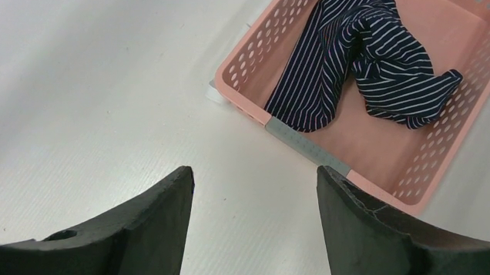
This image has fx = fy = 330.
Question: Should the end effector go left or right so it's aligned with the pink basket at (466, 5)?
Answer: Right

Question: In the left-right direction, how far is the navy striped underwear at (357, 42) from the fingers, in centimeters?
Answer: 9.6 centimeters right

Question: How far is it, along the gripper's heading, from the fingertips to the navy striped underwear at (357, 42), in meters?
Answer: 0.181 meters

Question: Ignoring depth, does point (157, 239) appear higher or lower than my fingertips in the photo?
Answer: Lower

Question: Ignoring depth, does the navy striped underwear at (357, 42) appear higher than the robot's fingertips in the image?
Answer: Yes

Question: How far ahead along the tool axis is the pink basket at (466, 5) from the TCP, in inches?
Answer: 11.4 inches

